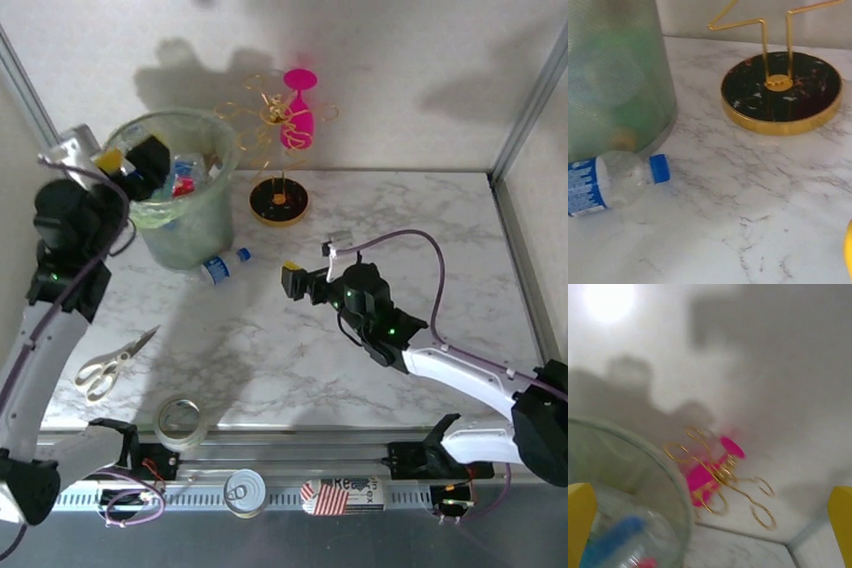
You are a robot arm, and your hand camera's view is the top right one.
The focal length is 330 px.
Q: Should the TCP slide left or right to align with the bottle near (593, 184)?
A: Left
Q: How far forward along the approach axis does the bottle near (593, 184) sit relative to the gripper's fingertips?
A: Around 20.0cm
